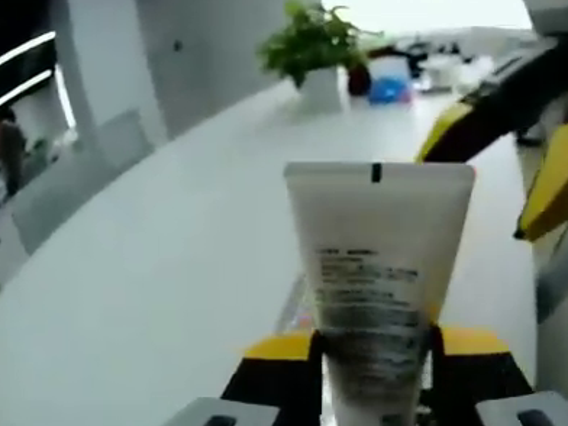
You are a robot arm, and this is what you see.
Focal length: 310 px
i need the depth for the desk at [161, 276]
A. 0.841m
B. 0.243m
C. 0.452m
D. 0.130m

C

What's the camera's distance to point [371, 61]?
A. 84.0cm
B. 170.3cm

A

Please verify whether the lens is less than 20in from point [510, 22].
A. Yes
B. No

B

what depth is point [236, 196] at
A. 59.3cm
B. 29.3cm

A

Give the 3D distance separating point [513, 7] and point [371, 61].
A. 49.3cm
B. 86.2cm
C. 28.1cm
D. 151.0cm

D

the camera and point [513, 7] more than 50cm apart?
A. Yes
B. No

A

